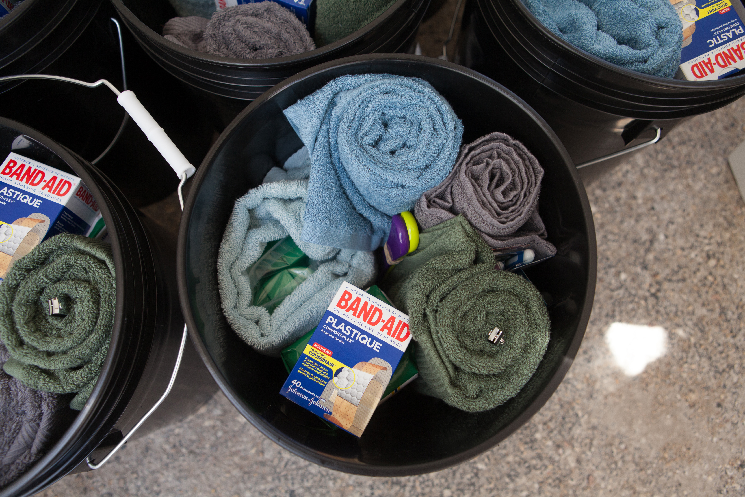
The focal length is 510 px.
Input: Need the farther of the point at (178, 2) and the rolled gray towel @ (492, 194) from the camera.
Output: the point at (178, 2)
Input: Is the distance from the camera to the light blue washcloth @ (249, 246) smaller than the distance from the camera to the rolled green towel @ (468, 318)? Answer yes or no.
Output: no
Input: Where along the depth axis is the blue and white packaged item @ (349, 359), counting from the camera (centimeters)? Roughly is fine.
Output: 38 cm
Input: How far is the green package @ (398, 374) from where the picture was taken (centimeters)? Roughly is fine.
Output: 41 cm
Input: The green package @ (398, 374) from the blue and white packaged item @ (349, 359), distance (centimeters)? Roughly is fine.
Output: 5 cm
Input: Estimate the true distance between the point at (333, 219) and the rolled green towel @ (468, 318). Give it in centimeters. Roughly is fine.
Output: 13 cm
